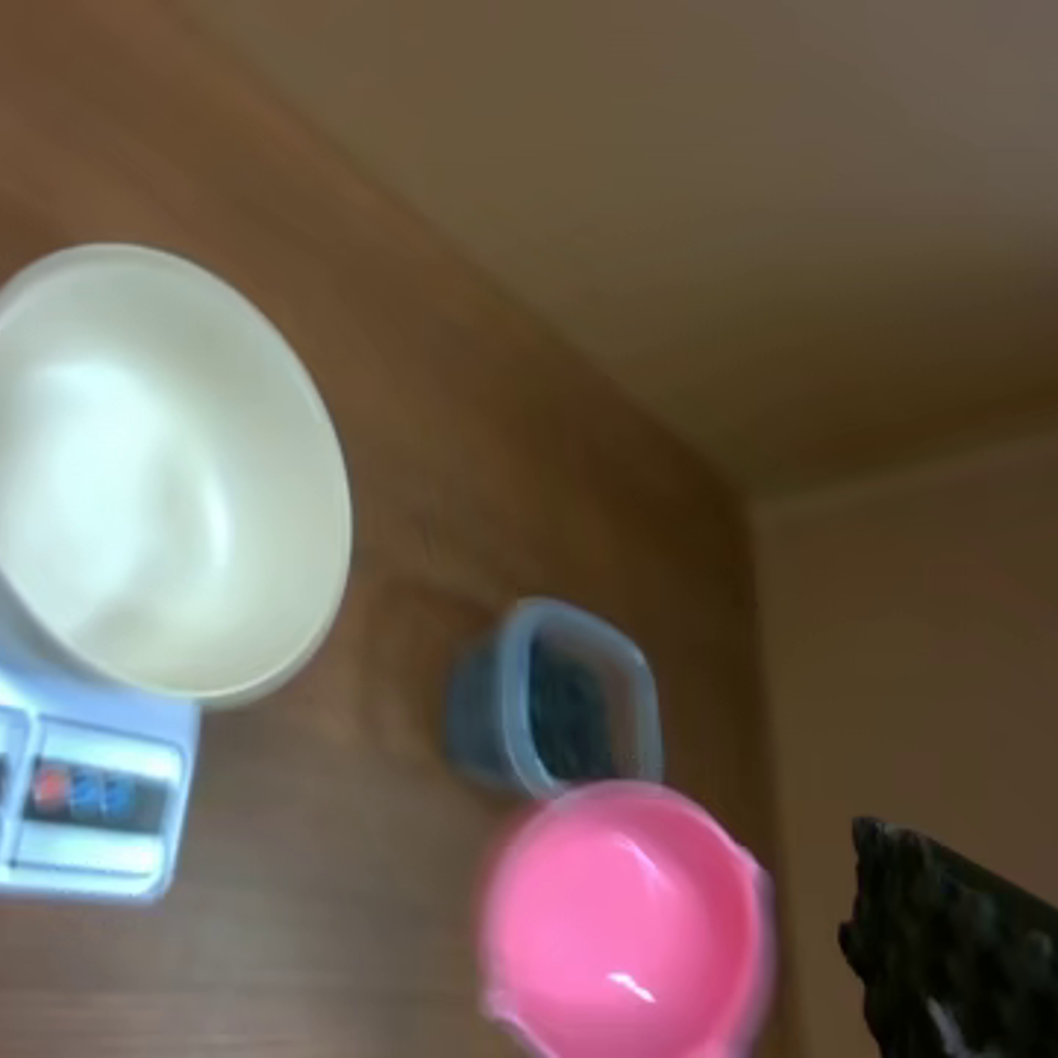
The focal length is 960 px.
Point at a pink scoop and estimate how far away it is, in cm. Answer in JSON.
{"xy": [642, 985], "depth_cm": 25.7}
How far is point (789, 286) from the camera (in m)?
0.740
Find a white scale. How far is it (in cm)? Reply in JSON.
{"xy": [54, 753], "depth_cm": 36.5}
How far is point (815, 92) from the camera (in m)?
0.578
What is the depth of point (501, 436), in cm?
71.3
